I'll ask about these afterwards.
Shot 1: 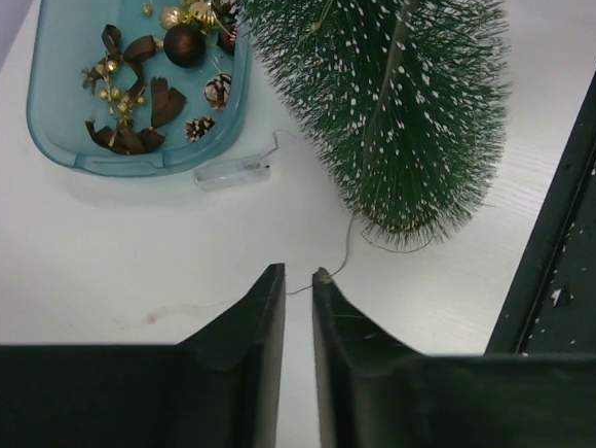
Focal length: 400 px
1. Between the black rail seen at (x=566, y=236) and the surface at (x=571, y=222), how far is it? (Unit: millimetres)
15 millimetres.
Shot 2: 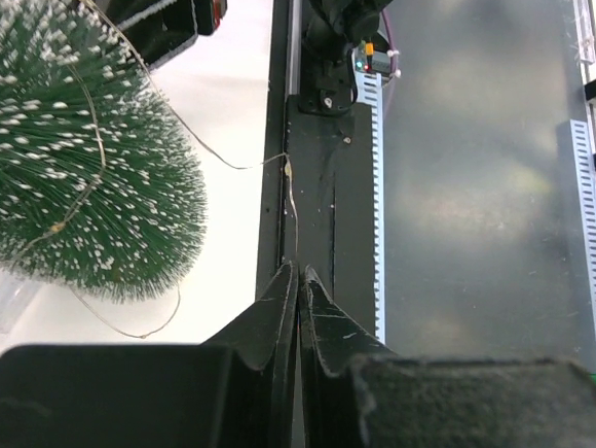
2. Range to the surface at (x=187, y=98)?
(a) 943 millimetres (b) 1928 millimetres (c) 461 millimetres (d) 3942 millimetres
c
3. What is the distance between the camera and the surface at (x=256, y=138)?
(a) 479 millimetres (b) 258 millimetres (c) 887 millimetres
a
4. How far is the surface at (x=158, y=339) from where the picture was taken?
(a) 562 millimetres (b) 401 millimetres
b
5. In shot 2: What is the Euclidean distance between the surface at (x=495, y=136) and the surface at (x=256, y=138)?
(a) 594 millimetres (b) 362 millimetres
b
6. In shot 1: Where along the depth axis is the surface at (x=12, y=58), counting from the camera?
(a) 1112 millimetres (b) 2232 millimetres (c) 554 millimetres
c
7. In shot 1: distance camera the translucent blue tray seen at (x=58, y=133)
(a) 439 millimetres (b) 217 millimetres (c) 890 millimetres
a
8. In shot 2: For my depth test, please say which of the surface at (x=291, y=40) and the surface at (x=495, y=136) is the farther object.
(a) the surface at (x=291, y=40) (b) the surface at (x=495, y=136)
b
